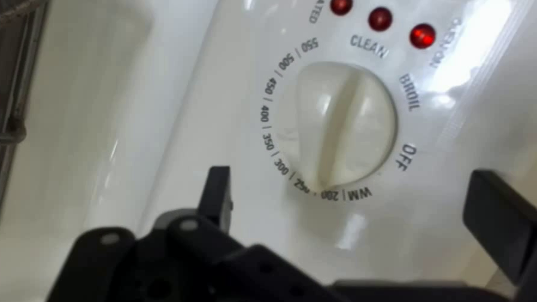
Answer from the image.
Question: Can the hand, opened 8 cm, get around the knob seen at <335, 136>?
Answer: Yes.

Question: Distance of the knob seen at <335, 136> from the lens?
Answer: It's about 18.3 cm away.

